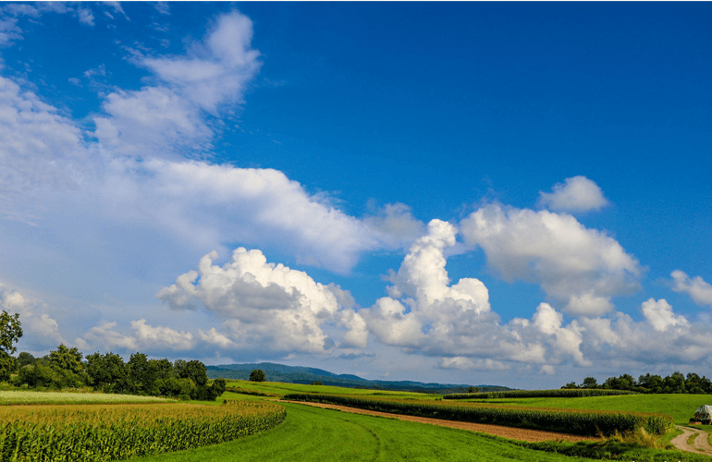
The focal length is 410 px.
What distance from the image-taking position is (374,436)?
3822 cm

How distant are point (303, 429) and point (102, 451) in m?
24.3

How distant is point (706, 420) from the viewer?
60500mm

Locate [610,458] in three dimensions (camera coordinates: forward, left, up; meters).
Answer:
(29.23, -18.18, -16.26)

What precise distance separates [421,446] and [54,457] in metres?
24.3

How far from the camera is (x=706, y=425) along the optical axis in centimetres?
5884

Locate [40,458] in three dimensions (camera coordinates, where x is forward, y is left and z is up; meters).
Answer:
(18.47, 14.23, -10.27)

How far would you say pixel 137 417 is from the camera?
26172 mm

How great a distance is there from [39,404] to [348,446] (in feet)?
134

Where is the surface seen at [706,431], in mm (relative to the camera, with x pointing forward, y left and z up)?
(49812, -42660, -24449)

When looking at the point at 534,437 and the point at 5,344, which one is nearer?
the point at 534,437

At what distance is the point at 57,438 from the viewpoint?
762 inches

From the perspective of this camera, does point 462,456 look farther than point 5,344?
No

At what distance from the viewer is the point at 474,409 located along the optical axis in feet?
215

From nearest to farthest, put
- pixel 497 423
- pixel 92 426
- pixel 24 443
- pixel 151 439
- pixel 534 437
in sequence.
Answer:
pixel 24 443, pixel 92 426, pixel 151 439, pixel 534 437, pixel 497 423

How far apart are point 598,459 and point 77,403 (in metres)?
59.5

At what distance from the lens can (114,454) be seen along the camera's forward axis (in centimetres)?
2259

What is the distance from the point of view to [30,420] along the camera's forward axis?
71.1 feet

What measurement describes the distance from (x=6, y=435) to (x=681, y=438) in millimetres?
57040

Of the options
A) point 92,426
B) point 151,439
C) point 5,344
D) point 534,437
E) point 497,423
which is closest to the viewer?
point 92,426

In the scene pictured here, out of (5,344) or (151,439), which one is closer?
(151,439)

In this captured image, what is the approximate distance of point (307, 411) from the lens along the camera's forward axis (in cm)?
6969

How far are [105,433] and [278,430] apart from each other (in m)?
22.2
